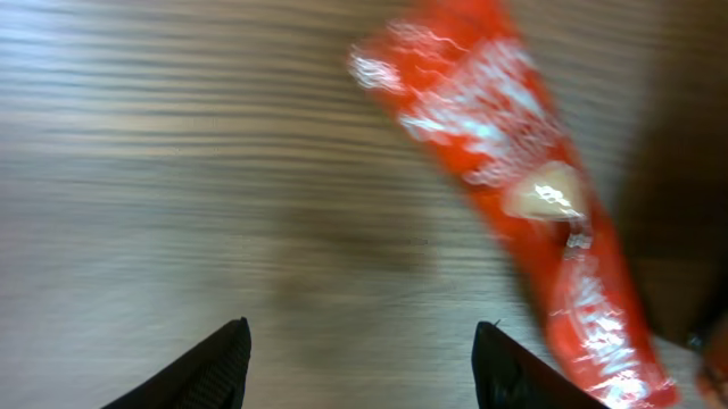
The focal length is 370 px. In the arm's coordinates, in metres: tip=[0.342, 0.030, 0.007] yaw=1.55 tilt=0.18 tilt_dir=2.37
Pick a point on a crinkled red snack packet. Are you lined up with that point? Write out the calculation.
Crinkled red snack packet: at (444, 67)
Spot straight below the gripper: (353, 304)
Error right in the image ≈ 0.021 m
Error up in the image ≈ 0.066 m
Image right, in the arm's axes = (cos(yaw), sin(yaw)) = (cos(1.55), sin(1.55)) = (0.021, 1.000)
Image up, in the arm's axes = (-sin(yaw), cos(yaw)) = (-1.000, 0.021)
Move = error right × image right + error up × image up = 0.021 × (0.021, 1.000) + 0.066 × (-1.000, 0.021) = (-0.066, 0.022) m
New position = tip + move = (0.342, 0.030) + (-0.066, 0.022) = (0.276, 0.052) m
Distance to move = √((-0.066)² + 0.022²) = 0.070 m
Lined up (within 0.02 m)? 0.070 ≥ 0.02, so no
